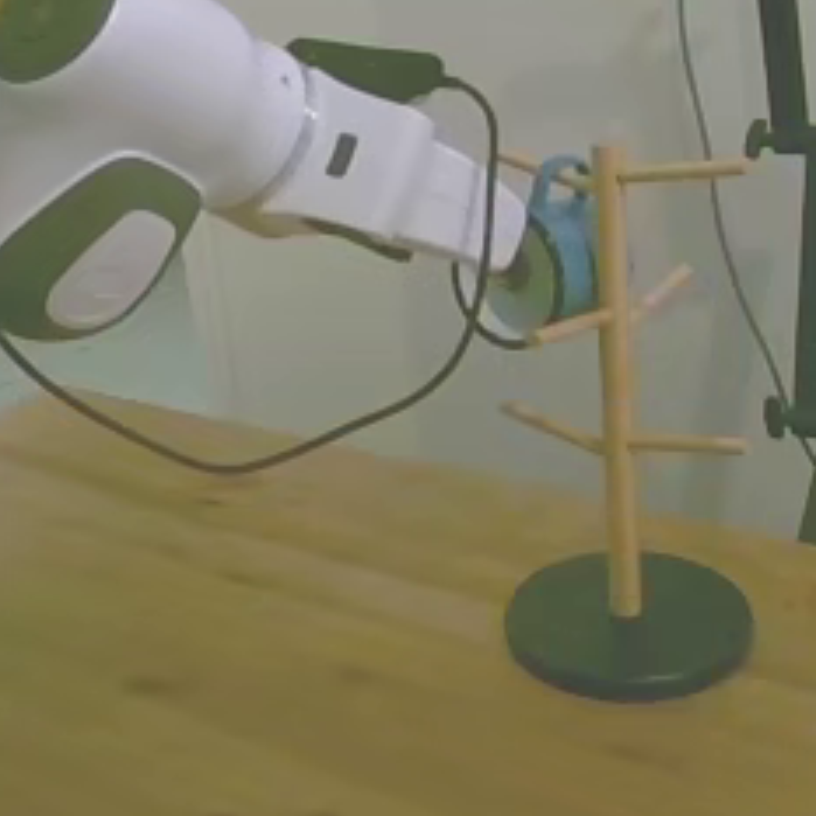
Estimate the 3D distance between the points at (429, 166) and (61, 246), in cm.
18.0
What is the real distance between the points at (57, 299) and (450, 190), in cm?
19.2
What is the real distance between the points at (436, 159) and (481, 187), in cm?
2.8
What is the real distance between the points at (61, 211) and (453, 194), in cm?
18.8
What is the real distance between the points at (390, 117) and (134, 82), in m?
0.131
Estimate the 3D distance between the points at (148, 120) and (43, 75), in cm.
5.1
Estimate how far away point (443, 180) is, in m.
0.650
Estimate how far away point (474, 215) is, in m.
0.661
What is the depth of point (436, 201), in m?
0.649
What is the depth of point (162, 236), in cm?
61.3
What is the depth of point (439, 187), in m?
0.650
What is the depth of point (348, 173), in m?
0.641
